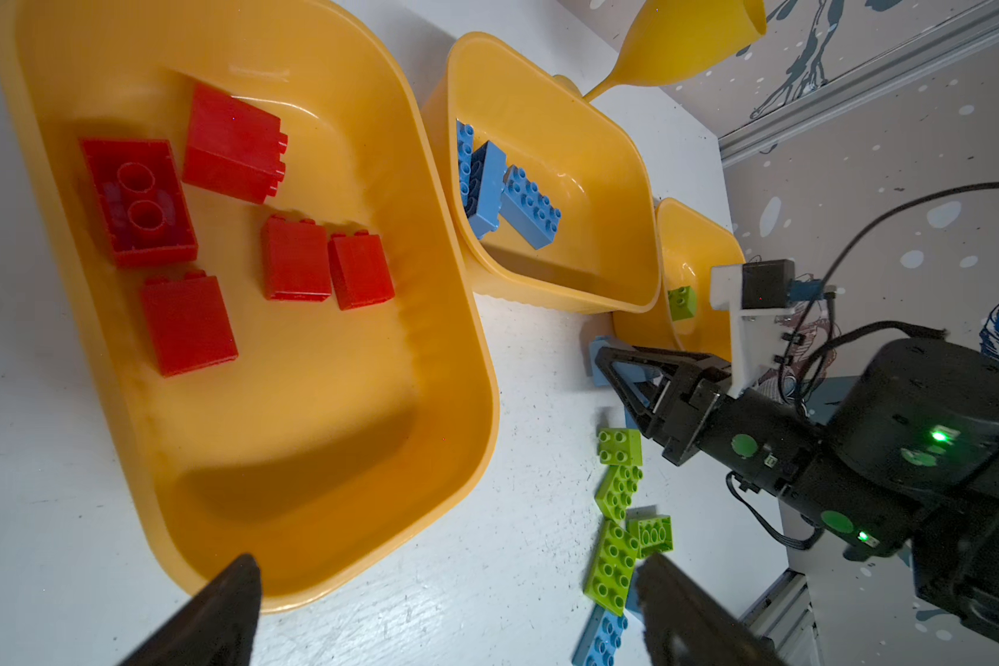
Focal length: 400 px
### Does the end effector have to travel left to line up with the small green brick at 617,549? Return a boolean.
False

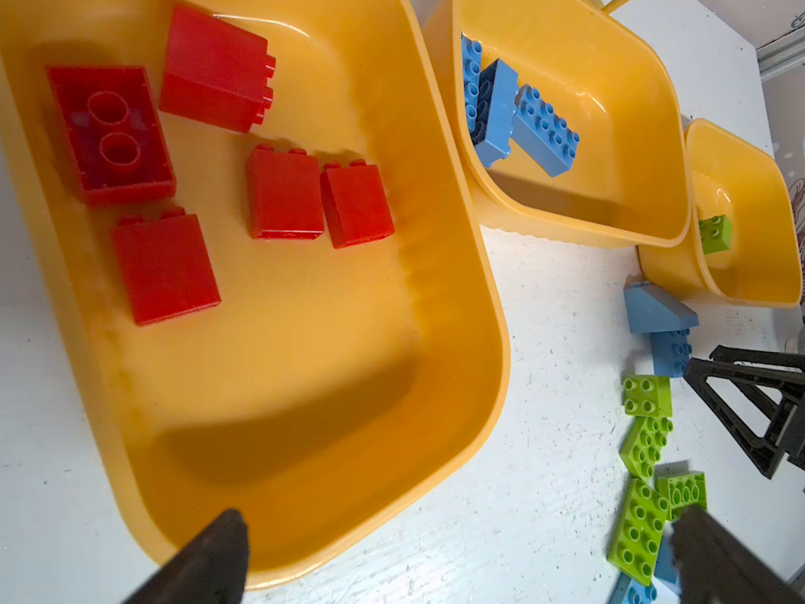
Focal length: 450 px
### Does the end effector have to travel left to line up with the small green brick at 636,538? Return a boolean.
False

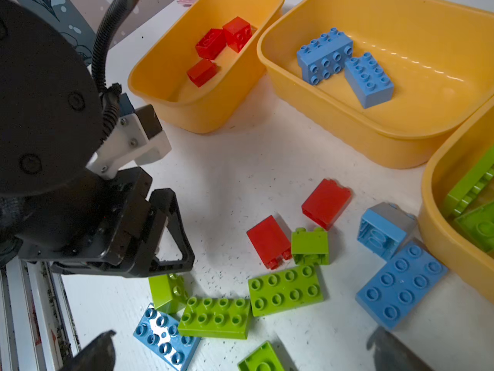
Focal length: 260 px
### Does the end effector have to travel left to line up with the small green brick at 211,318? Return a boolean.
True

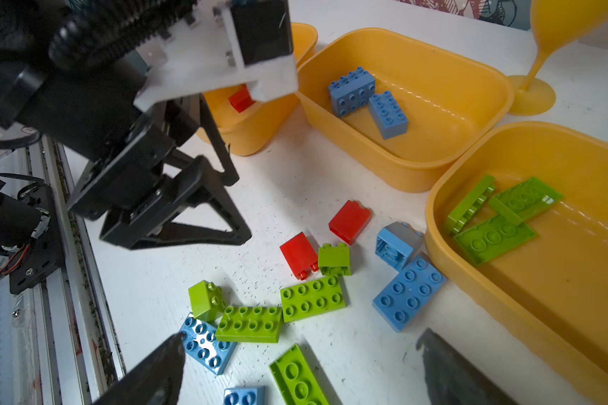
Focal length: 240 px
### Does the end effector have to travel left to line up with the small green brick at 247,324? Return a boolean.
True

